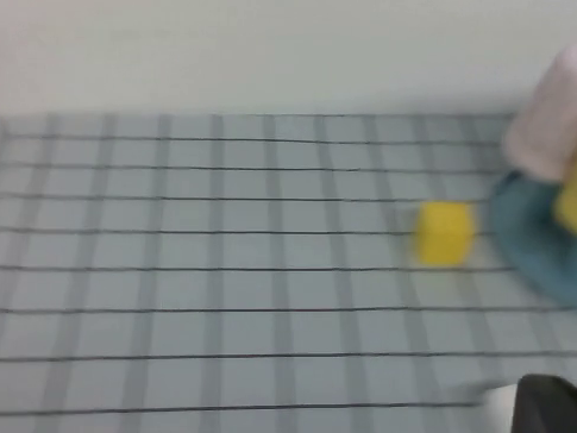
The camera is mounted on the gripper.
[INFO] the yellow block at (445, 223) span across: 1.9 in
